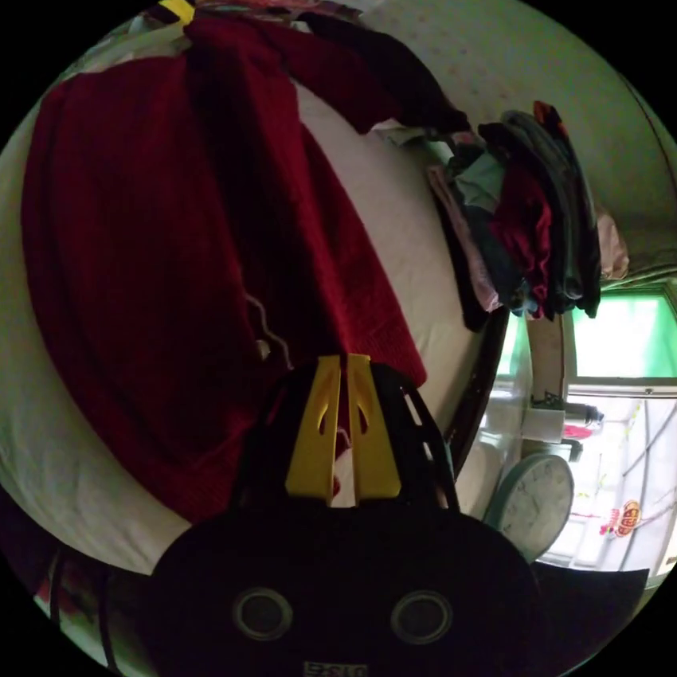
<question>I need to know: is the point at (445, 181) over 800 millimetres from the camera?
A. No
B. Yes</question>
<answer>A. No</answer>
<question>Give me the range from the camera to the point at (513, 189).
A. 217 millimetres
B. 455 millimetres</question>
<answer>A. 217 millimetres</answer>
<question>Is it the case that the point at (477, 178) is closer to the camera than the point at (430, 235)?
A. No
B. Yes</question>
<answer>B. Yes</answer>
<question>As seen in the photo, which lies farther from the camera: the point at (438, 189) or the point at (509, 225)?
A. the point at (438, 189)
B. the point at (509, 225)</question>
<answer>A. the point at (438, 189)</answer>
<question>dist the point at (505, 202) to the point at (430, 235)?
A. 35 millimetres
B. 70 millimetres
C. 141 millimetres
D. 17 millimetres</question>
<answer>C. 141 millimetres</answer>
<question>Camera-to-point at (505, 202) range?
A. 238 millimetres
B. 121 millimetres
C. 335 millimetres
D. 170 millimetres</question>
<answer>A. 238 millimetres</answer>
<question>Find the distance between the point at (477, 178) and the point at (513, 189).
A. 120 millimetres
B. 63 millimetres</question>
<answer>B. 63 millimetres</answer>
